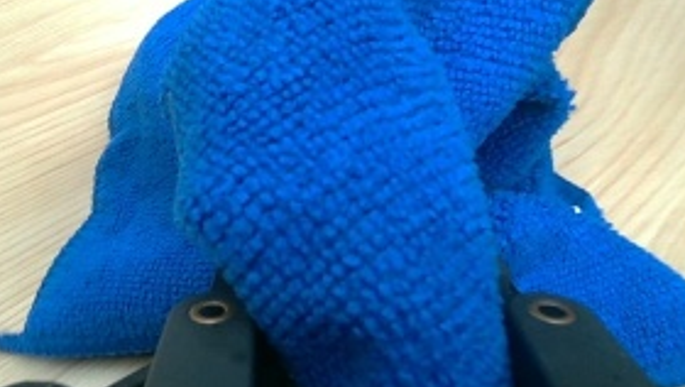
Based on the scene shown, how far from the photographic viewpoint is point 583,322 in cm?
7.3

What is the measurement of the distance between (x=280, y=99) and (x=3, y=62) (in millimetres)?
154

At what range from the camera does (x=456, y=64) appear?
0.272ft

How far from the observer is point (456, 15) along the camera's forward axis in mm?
83

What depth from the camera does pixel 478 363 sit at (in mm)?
70

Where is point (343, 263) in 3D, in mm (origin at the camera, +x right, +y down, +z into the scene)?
(0, 9, 68)

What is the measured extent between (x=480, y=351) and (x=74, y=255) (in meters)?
0.093

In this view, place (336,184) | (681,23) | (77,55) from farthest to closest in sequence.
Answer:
1. (681,23)
2. (77,55)
3. (336,184)

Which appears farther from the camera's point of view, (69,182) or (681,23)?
(681,23)

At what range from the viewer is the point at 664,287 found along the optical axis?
0.426 feet

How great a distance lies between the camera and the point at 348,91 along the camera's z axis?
71 millimetres

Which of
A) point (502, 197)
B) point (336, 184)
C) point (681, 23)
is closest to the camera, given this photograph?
point (336, 184)

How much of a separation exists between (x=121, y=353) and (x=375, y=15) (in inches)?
3.40

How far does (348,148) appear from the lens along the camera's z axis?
0.069 meters

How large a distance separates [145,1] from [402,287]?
178 millimetres

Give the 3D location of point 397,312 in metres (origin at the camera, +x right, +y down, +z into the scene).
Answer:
(0.007, 0.015, 0.068)

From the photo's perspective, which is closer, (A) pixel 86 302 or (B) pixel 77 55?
(A) pixel 86 302

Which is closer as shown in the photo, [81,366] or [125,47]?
[81,366]

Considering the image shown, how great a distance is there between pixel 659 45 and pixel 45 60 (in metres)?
0.234

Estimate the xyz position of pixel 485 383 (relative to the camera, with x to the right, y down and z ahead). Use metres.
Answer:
(0.018, 0.024, 0.070)

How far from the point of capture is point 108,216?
12.7 centimetres

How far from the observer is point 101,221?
12.7 centimetres

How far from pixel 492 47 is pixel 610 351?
0.151 ft
